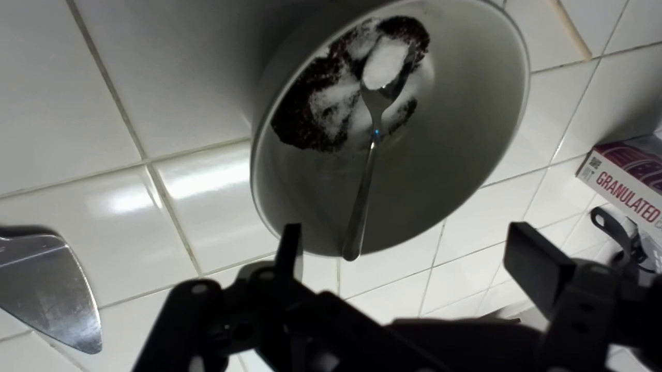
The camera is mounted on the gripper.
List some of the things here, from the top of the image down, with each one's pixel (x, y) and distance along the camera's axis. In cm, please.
- white bowl: [472, 96]; 21.3 cm
- metal spoon: [376, 101]; 21.3 cm
- black-handled utensil: [623, 262]; 59.8 cm
- metal cake server: [43, 285]; 23.7 cm

